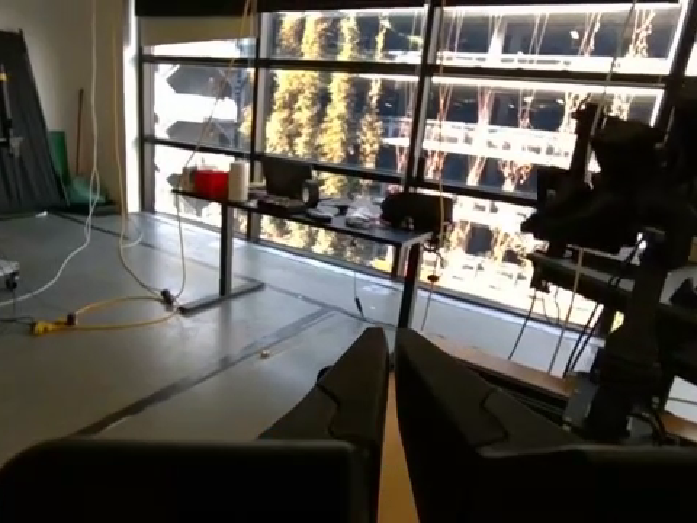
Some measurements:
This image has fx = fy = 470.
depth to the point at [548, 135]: 2.92 m
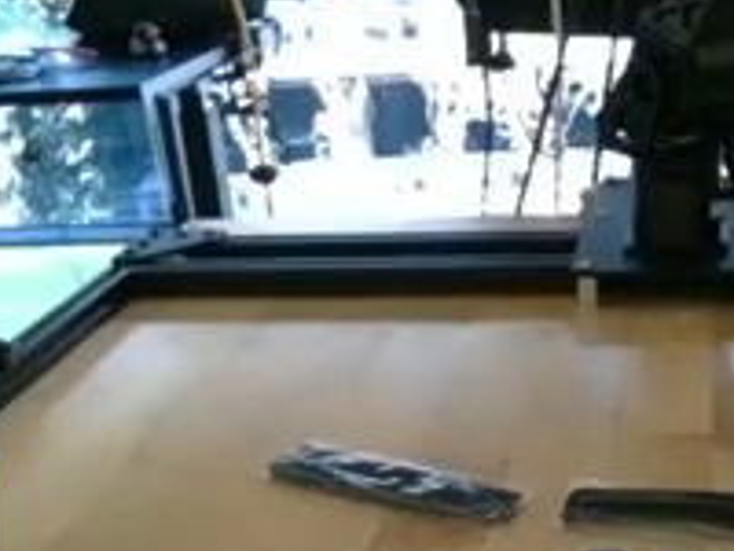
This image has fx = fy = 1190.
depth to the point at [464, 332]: 0.70 m
